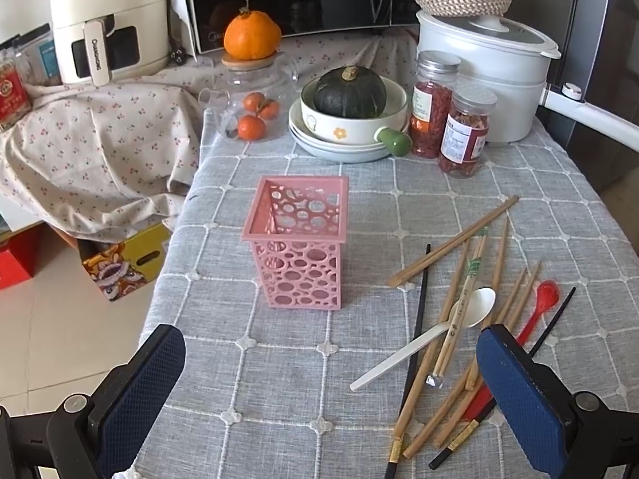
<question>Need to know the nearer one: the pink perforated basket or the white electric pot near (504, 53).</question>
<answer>The pink perforated basket.</answer>
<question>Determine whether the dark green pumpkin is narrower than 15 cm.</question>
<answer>Yep.</answer>
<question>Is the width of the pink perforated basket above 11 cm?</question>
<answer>Nope.</answer>
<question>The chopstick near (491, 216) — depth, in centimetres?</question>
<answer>40.5 cm.</answer>
